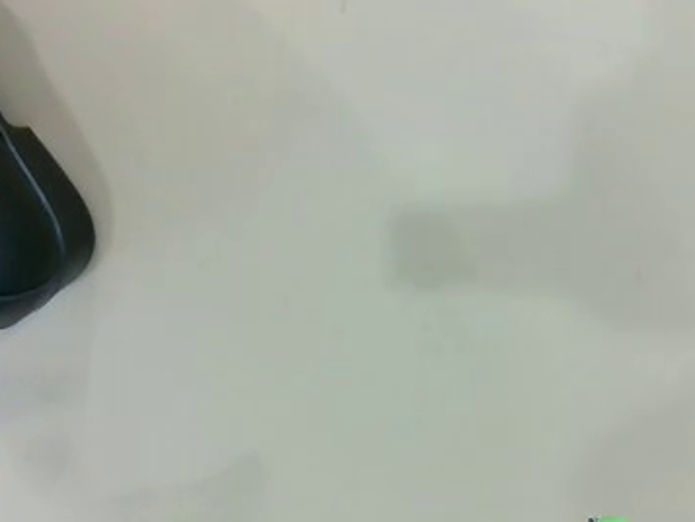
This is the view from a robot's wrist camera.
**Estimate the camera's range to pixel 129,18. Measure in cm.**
30 cm

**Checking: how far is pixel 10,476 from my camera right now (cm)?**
38 cm

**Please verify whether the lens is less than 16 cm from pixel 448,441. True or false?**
false

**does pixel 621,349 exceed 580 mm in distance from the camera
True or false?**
false

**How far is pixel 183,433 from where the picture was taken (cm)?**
34 cm

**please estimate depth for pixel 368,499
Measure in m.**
0.33 m

